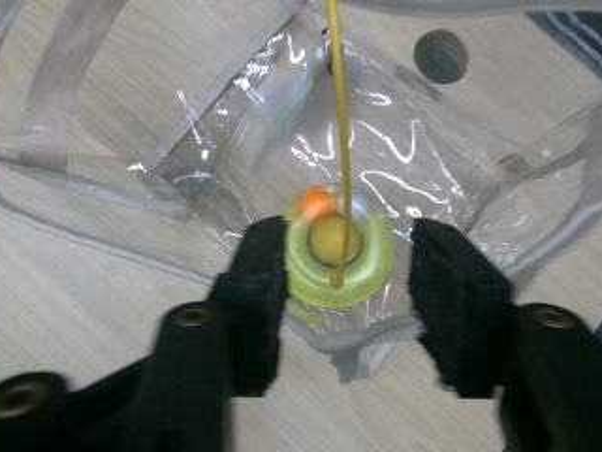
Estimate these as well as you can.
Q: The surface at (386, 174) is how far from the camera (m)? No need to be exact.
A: ~0.34 meters.
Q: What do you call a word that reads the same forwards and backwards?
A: A palindrome
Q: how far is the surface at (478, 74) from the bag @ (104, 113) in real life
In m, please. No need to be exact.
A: ~0.32 meters.
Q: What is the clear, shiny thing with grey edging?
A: It looks like a transparent plastic bag with grey trim.
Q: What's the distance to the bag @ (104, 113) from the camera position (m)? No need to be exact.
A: ~0.34 meters.
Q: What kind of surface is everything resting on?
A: It is a pale surface with a wood-grain look.
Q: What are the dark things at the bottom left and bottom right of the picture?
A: They are the black fingers of the gripper.
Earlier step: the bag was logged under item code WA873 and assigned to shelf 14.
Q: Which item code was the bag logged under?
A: The bag was logged under item code WA873.
